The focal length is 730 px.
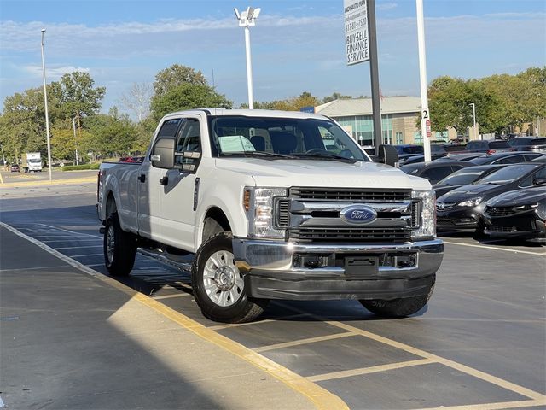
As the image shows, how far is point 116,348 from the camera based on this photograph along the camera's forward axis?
658cm

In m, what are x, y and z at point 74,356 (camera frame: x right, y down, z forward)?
(-1.72, 1.31, 6.33)

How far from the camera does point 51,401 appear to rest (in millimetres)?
5188

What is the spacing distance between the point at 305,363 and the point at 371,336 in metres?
1.21

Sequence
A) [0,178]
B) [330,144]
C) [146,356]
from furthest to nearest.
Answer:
[0,178] → [330,144] → [146,356]

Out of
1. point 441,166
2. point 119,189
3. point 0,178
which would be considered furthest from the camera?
point 0,178

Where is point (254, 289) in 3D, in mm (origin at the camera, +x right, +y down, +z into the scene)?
(-171, 793, 6828)

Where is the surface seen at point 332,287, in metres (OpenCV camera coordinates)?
(0.55, 0.76, 6.72)

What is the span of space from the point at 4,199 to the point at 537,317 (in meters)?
37.6

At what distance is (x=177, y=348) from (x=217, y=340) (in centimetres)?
40

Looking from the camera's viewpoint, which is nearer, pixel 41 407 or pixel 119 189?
pixel 41 407

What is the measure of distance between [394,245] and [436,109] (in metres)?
69.7

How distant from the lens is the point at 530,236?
14.0m

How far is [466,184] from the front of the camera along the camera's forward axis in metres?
18.8

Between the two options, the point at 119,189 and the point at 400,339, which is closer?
the point at 400,339

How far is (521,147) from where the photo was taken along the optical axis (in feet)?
140

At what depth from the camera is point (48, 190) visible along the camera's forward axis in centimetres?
4825

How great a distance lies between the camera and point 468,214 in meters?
16.1

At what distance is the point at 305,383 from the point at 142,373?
4.35 ft

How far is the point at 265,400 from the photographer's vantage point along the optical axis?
5.00 meters

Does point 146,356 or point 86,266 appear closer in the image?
point 146,356

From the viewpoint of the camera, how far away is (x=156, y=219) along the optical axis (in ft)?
30.2

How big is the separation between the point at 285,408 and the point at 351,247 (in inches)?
88.6
